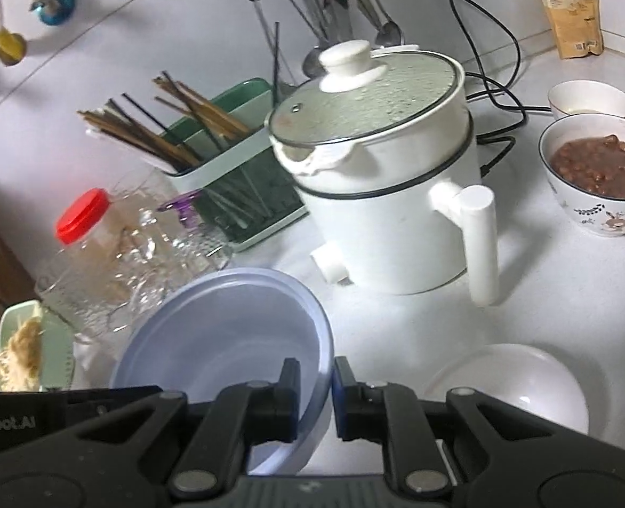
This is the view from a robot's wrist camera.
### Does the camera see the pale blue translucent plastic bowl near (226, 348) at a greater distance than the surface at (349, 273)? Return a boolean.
false

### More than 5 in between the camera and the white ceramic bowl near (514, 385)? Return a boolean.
true

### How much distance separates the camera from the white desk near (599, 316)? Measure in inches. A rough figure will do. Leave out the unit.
11

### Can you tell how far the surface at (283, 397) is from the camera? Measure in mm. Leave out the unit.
97

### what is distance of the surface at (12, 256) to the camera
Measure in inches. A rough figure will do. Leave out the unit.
18

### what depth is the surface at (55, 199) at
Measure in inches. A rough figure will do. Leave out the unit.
19

